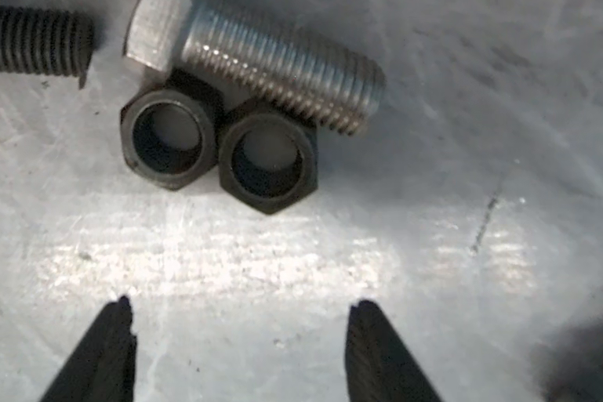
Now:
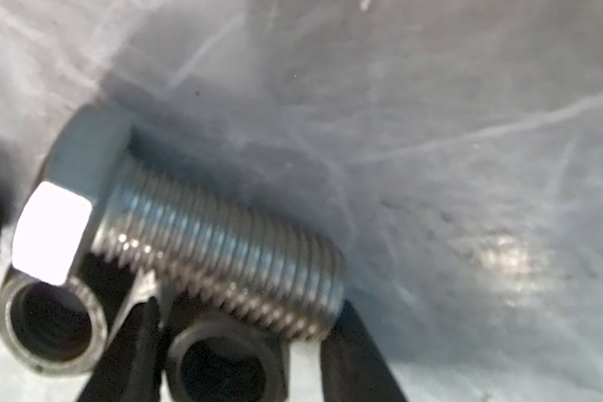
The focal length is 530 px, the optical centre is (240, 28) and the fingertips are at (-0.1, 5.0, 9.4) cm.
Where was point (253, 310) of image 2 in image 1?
[308, 108]
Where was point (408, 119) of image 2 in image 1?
out of view
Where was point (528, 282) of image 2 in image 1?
[531, 99]
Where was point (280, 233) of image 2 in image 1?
[331, 49]
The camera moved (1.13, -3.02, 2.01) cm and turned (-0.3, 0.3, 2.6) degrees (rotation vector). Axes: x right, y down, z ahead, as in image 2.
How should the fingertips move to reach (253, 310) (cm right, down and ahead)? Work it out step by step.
Match in image 1: (308, 108)
Lens distortion: small
With the camera's turn undone = (308, 108) rotated by (0.3, -0.3, -2.6) degrees = (309, 102)
Parallax in y = 102 − 310 = -208 px
Pixels from centre = 102 − 28 = 74 px
Depth = (focal length × move down − pixels from centre × move ahead) / parallax = (530 × (-3.02) − 74 × 2.01) / (-208) = (-1600.6 − 148.74) / (-208) = -1749.34 / (-208) = 8.4 cm
Right of the camera ≈ 0.2 cm
Down from the camera ≈ 4.2 cm
From the fingertips = (right, down, depth) − fingertips = (0.2, 4.2, 8.4) − (-0.1, 5.0, 9.4) = (0.3, -0.8, -1.0) cm
Between the fingers? maybe
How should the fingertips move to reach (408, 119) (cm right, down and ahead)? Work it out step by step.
Match in image 1: out of view, so can't triangulate
Depth ≈ 8.8 cm
Right of the camera = (x − centre x) × depth / focal length = (408 − 240) × 8.8 / 530 = 2.8 cm
Down from the camera = (y − centre y) × depth / focal length = (119 − 28) × 8.8 / 530 = 1.5 cm
From the fingertips = (right, down, depth) − fingertips = (2.8, 1.5, 8.8) − (-0.1, 5.0, 9.4) = (2.9, -3.5, -0.6) cm
Between the fingers? no
